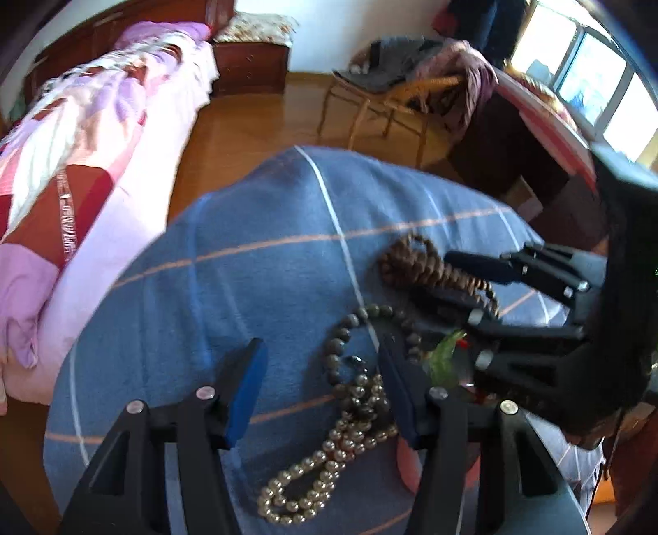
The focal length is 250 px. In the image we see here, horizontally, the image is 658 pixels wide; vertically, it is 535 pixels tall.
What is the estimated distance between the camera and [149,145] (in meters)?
0.482

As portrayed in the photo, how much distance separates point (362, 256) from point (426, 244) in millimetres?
45

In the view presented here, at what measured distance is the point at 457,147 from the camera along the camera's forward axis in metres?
1.229

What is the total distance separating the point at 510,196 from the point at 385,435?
1.881 metres

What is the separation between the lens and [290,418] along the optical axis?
0.107 meters

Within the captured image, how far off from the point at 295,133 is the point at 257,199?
1.279 meters

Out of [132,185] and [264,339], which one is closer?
[264,339]

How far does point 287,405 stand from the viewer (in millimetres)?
109

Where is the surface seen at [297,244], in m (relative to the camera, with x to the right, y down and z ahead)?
(-0.014, -0.021, 0.145)

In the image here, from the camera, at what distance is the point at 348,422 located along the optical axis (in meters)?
0.107

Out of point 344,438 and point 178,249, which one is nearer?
point 344,438

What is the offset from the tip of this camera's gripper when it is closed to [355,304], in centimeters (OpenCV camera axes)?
(1.9, -2.1, 0.9)

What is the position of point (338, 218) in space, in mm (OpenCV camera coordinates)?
(11, -40, 160)

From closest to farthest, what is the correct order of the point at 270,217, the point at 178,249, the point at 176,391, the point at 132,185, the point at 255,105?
the point at 176,391, the point at 178,249, the point at 270,217, the point at 132,185, the point at 255,105

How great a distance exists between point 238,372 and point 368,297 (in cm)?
8.3

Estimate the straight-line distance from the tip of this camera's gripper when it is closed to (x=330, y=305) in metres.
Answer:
0.022

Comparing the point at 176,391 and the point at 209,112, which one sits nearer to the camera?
the point at 176,391

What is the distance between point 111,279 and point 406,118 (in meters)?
1.492

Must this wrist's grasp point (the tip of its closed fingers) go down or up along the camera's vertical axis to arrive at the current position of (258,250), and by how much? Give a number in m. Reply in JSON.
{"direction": "up", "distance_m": 0.051}

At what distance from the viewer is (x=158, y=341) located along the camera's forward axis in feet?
0.341

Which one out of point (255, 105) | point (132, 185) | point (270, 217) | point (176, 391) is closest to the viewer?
point (176, 391)

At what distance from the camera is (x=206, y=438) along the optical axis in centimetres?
5.7

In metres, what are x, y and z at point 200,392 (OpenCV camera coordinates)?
(-0.045, 0.042, 0.080)

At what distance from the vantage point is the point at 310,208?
0.158 metres

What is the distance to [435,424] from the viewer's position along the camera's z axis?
6.1 centimetres

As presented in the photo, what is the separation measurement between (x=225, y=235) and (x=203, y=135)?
134.4 centimetres

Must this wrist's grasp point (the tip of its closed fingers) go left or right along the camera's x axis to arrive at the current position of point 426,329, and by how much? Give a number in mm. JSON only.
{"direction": "right", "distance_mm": 64}
